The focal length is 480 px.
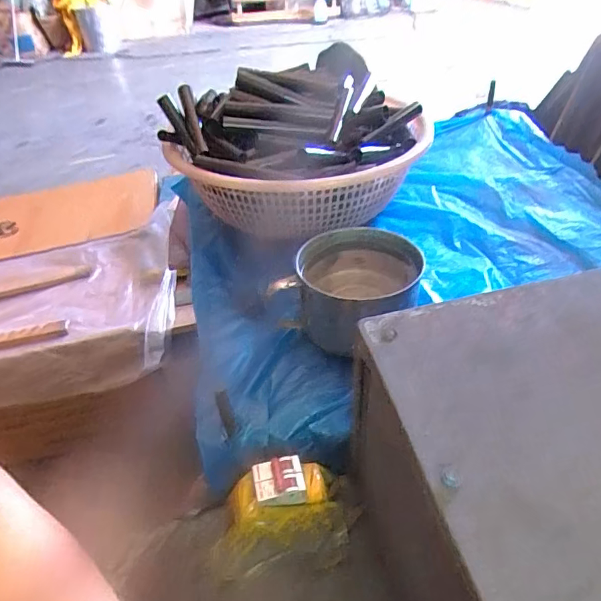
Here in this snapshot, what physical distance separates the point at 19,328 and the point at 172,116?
78.8 cm

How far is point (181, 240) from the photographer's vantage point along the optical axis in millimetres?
987

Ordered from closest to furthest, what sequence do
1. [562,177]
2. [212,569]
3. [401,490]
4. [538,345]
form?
[538,345]
[401,490]
[212,569]
[562,177]

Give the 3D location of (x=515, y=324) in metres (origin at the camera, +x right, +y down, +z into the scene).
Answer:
(0.153, 0.017, 0.341)

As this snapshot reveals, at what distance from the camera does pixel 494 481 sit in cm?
26.0

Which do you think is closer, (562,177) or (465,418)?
(465,418)

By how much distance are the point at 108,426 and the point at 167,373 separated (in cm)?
19.6

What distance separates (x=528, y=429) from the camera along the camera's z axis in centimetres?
28.2

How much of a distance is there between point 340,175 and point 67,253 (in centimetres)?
110.6

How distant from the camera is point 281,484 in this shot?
1.408 feet

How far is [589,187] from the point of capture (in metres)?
0.767

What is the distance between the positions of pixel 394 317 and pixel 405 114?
0.482 metres

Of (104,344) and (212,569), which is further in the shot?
(104,344)

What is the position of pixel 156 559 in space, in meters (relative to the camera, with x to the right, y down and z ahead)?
(-0.135, 0.243, 0.450)

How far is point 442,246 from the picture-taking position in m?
0.683

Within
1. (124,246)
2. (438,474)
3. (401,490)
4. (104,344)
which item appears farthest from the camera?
(124,246)

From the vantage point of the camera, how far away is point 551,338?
32.7 cm

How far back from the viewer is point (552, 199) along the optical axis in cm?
74.9

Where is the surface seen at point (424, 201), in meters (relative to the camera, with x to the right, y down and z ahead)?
(0.202, -0.162, 0.781)

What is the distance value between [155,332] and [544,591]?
3.461 feet

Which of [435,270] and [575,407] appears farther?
[435,270]

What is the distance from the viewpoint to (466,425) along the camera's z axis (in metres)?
0.285

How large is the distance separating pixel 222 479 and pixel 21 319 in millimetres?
990
